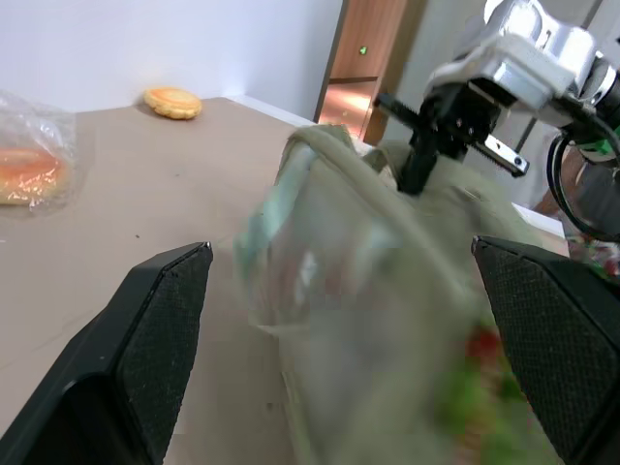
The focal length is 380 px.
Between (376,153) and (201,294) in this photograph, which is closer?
(201,294)

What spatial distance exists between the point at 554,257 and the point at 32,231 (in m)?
0.40

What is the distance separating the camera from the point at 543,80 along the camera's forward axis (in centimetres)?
23.4

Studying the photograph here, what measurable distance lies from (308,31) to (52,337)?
973 millimetres

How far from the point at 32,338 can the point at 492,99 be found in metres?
0.35

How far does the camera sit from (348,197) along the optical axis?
202 mm

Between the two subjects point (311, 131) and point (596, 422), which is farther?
point (311, 131)

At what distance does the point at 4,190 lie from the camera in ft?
1.09

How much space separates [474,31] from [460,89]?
0.05 metres

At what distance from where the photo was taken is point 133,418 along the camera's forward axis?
2.37 inches

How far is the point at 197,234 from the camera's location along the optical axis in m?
0.39

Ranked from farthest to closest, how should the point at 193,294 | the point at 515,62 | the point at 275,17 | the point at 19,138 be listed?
the point at 275,17
the point at 19,138
the point at 515,62
the point at 193,294

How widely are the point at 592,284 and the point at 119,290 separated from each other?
8.8 centimetres

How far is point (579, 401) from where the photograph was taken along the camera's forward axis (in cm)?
6.3

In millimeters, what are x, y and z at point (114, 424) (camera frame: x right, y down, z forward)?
(-31, 30, 59)

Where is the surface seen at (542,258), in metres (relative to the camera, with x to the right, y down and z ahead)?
(0.047, 0.005, 0.077)

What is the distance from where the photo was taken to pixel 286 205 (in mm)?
235

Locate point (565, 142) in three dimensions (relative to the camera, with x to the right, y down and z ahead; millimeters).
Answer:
(208, -74, 308)

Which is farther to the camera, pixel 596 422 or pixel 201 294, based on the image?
pixel 201 294

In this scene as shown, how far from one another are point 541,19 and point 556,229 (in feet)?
1.86

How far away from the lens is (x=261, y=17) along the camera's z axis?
2.739 ft

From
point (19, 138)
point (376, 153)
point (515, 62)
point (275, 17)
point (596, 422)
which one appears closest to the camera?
point (596, 422)

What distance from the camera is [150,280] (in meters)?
0.07
